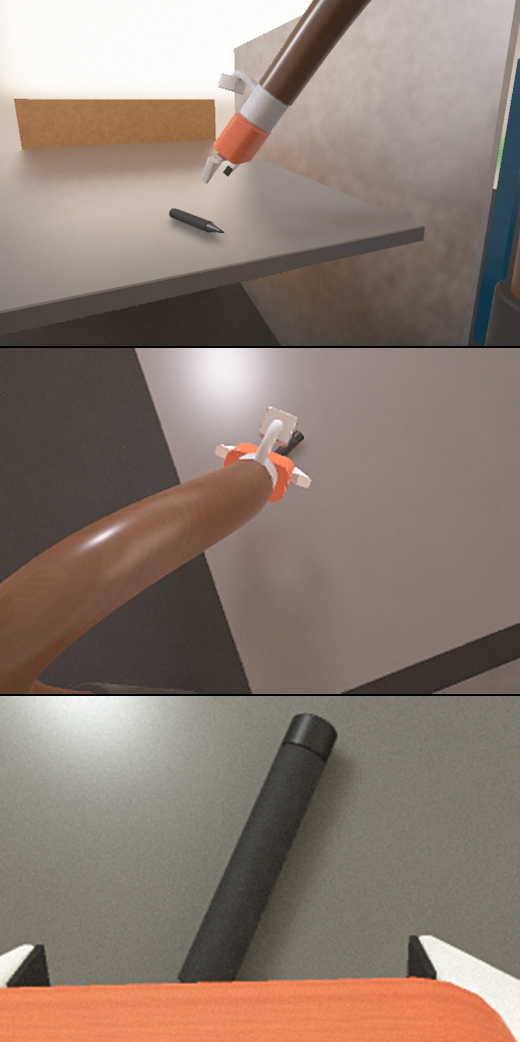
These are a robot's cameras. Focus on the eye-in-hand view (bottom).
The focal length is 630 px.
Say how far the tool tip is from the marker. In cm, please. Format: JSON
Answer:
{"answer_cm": 8.6}
